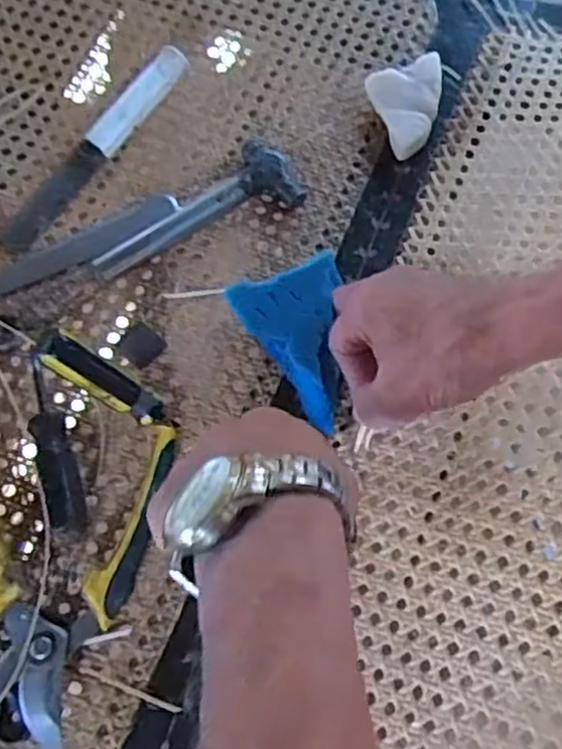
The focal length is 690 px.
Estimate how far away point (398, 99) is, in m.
0.52
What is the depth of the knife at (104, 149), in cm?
50.4
